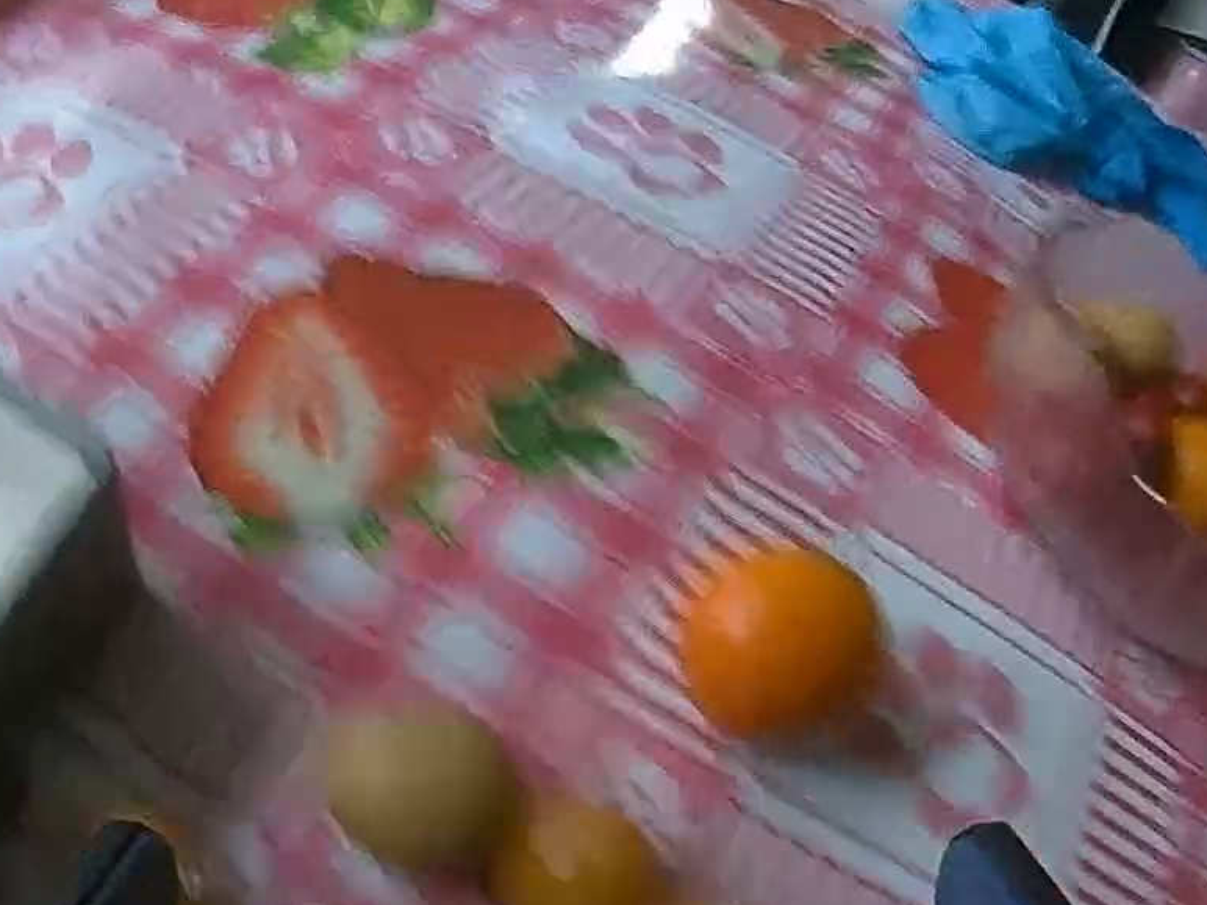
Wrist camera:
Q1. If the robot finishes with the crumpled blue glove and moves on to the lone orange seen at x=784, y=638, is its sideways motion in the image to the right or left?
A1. left

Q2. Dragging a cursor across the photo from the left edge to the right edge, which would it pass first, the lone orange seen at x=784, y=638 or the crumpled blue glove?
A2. the lone orange

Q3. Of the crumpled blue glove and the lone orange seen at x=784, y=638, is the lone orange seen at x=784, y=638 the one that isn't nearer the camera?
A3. no

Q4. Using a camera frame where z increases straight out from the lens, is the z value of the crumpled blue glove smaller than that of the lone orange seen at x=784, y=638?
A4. no

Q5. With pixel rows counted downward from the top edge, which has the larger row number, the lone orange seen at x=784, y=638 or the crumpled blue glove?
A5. the lone orange

